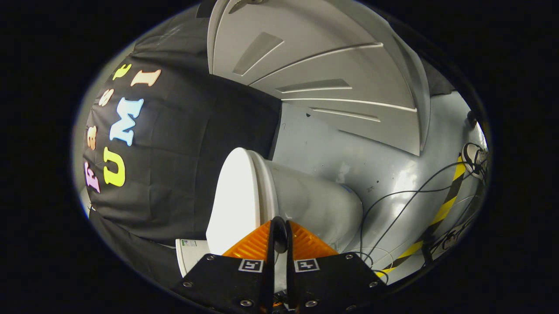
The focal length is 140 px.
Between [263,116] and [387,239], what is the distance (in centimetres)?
118.7

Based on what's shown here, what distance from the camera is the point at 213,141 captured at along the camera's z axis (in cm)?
91.4

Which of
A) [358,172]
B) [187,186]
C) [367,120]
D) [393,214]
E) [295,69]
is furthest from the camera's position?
[187,186]

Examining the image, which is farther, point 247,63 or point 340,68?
point 247,63

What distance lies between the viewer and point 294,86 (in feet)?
0.79

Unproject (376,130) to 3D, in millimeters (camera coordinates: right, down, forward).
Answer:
(208, -84, 267)

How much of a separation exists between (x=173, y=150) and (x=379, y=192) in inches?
44.77

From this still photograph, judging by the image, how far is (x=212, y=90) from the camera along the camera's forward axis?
0.82 meters

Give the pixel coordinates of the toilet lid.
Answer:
[237,196]

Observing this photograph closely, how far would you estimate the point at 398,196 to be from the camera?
0.31 meters

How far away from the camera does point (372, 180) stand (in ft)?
1.28

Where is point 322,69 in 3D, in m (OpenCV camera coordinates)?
(0.047, -0.128, 0.132)

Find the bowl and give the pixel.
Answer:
(319, 205)

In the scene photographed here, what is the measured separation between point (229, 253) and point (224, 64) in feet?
1.09

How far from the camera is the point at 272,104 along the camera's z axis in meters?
1.15

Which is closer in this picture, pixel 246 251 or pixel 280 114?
pixel 246 251

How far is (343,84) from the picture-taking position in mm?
146

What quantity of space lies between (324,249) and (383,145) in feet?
1.42

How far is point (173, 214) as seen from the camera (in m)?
0.80
